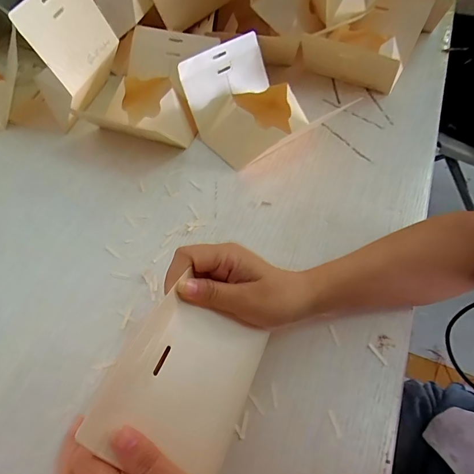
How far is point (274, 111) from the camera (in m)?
0.415
